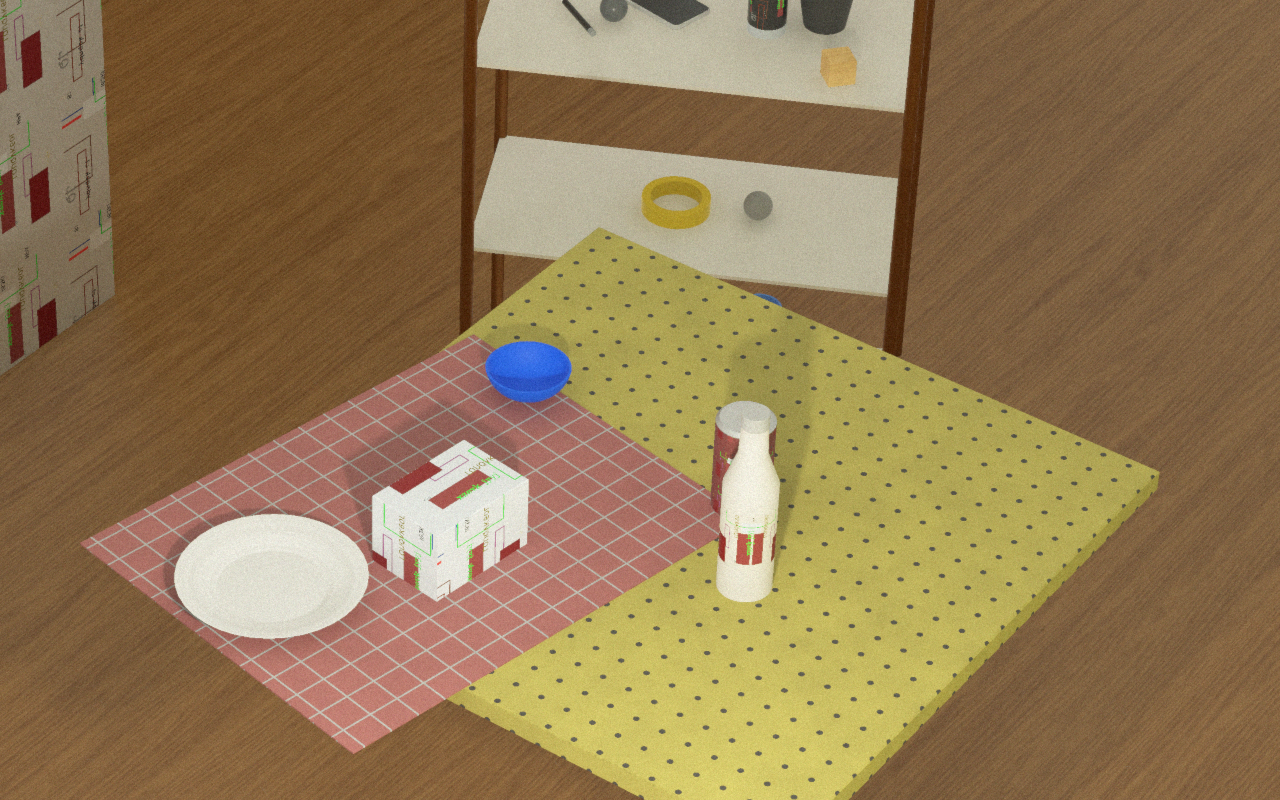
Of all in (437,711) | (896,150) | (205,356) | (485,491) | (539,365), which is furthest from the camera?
(896,150)

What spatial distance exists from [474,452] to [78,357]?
1.91m

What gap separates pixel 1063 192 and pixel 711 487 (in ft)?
7.52

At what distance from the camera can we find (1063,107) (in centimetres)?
689.6

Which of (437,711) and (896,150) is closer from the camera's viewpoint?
(437,711)

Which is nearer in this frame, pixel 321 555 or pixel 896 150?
pixel 321 555

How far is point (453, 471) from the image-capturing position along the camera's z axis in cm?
443.3

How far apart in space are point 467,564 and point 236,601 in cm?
24.6

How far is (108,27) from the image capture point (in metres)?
6.98

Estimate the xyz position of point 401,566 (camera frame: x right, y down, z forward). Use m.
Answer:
(-0.252, 0.176, 4.417)

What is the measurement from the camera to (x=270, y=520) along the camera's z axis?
14.665ft

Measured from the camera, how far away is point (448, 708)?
5658 millimetres

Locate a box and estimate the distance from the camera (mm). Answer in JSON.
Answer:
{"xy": [450, 520], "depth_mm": 4368}

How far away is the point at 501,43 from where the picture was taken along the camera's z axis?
581.8 centimetres

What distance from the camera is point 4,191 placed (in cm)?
603.4

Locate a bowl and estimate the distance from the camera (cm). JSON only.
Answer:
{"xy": [528, 371], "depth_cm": 471.7}

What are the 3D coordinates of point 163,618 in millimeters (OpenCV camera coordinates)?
(-660, 303, 5784)

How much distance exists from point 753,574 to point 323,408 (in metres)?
1.88

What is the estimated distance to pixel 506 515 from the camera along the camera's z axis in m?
4.43
